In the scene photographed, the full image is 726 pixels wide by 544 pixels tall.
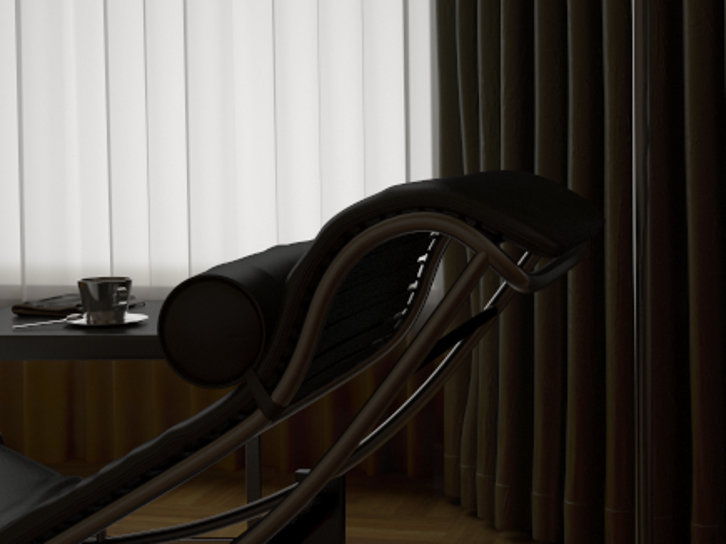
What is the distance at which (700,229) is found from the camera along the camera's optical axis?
105 inches

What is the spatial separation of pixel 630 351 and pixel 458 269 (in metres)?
0.60

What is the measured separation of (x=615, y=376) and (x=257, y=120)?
1.17 m

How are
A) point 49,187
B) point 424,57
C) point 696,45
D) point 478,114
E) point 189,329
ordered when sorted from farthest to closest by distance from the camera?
point 49,187, point 424,57, point 478,114, point 696,45, point 189,329

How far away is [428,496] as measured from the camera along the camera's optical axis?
347 centimetres

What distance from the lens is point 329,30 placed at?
3.44m

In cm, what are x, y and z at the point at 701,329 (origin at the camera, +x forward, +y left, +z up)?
(269, -62, -11)

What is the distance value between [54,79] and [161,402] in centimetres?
84

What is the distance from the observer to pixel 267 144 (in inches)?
140

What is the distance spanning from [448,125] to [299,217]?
464mm

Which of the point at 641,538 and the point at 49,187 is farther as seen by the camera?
the point at 49,187

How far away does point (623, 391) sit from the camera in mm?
2830

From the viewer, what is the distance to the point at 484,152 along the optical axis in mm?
3112

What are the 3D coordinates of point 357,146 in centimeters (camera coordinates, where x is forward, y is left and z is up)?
(349, 1, 30)

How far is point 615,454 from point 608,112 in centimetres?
66

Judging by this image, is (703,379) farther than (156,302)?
No

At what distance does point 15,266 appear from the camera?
375cm

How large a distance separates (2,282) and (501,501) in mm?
1438

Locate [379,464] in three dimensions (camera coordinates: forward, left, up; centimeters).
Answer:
(351, -4, -45)

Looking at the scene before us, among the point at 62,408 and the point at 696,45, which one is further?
the point at 62,408

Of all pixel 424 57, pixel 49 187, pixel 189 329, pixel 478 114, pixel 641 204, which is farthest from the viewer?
pixel 49 187

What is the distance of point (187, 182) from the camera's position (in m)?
3.56

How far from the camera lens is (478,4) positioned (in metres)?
3.10
